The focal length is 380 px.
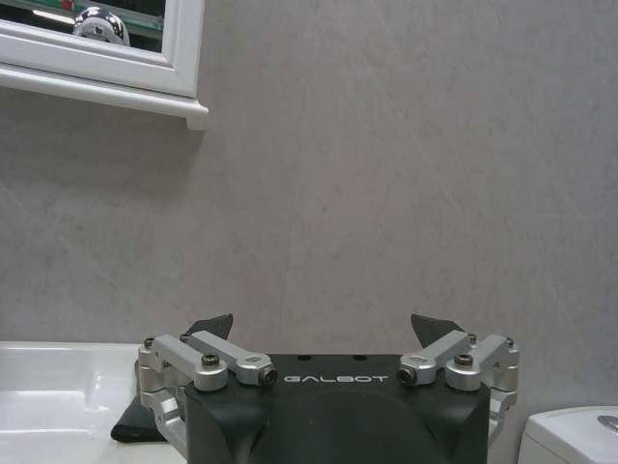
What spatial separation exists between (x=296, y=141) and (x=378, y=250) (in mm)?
266

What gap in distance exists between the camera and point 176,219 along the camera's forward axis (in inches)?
25.15

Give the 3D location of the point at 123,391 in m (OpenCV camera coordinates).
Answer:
(-0.279, 0.246, 0.588)

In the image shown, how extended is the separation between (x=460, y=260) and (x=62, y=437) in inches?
29.83

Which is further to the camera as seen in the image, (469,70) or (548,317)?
(548,317)

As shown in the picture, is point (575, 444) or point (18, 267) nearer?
point (18, 267)

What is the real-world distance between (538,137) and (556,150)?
0.193ft

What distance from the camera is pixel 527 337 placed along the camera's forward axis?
0.876 meters

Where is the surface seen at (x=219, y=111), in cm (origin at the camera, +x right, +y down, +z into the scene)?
(-13.8, -20.5, 63.8)

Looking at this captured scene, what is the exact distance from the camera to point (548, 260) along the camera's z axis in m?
0.866

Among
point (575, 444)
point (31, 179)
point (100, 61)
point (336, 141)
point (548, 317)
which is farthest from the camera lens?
point (548, 317)

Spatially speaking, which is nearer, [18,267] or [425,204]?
[18,267]

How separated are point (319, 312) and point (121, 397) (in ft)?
1.181

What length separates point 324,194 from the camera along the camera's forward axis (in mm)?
709

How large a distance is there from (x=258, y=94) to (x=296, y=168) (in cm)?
14.3

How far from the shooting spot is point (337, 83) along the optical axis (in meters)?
0.688

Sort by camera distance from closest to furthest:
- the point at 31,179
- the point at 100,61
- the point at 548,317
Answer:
the point at 100,61 < the point at 31,179 < the point at 548,317

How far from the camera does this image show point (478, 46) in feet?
2.476

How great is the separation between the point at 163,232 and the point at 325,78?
393 millimetres

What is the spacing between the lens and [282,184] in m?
0.683

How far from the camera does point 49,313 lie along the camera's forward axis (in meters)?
0.601

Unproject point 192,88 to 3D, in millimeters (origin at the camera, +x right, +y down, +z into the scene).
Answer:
(-150, -198, 518)

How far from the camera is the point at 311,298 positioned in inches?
28.45
